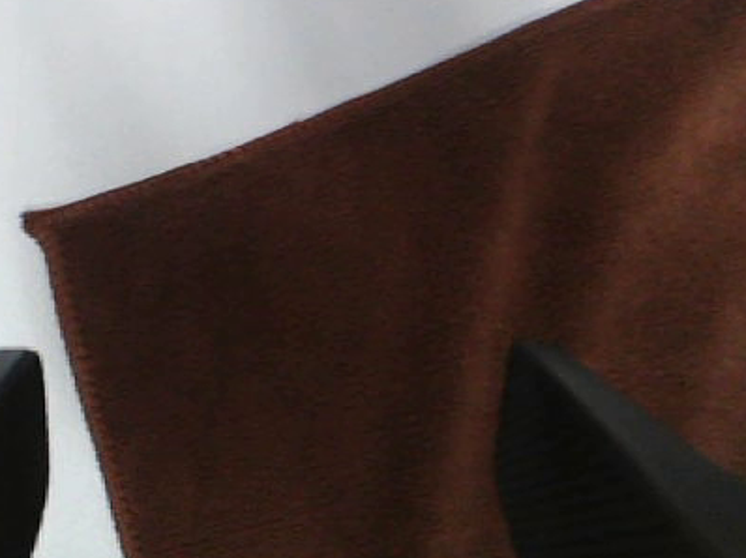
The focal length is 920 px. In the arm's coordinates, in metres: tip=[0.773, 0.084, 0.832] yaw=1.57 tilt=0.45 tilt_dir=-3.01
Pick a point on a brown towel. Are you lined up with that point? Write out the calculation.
Brown towel: at (630, 184)
Where the gripper would land: (286, 337)
Offset right in the picture ~ 0.082 m
Offset up in the picture ~ 0.038 m
Picture right, in the arm's axes = (cos(yaw), sin(yaw)) = (cos(1.57), sin(1.57)) = (0.001, 1.000)
Picture up, in the arm's axes = (-sin(yaw), cos(yaw)) = (-1.000, 0.001)
Move = offset right * picture right + offset up * picture up = 0.082 * (0.001, 1.000) + 0.038 * (-1.000, 0.001) = (-0.038, 0.082) m
New position = tip + move = (0.773, 0.084) + (-0.038, 0.082) = (0.735, 0.166) m
Length of the move = sqrt((-0.038)**2 + 0.082**2) = 0.090 m
Lined up (within 0.02 m)? 0.090 >= 0.02, so no
